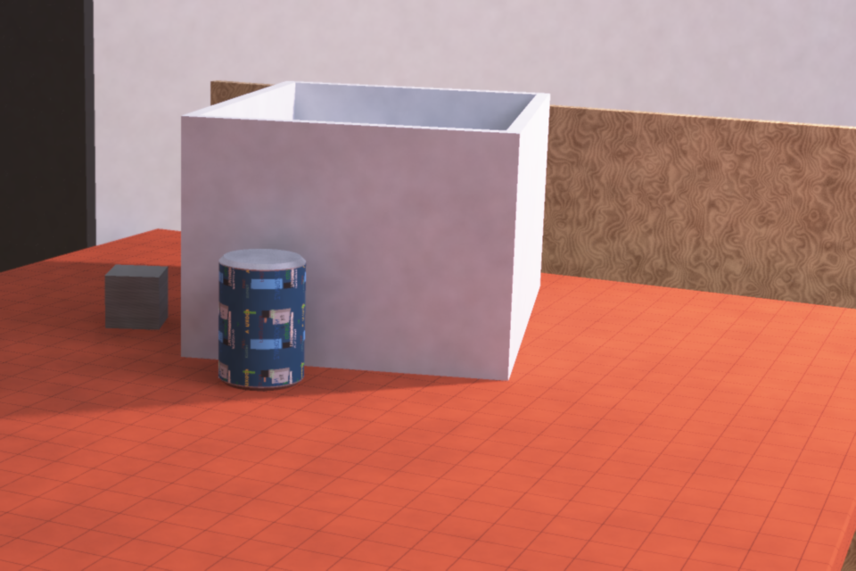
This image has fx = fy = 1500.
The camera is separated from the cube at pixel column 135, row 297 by 1.5 metres.
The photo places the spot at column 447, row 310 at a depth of 1.3 metres.
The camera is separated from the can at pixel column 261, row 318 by 1.3 metres.
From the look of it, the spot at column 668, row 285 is 1.9 metres from the camera.
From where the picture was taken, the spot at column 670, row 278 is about 1.9 metres away.
